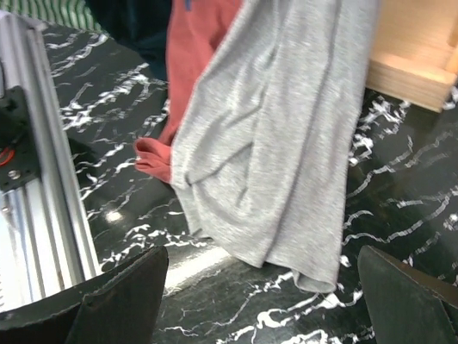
Right or left: which direction should I push the navy garment seen at (137,23) to widen its gap from the photo's centre line?
left

Is the green-striped garment seen at (71,13) more or less of a hazard to an arm working on the right side of the view than to one on the left?
less

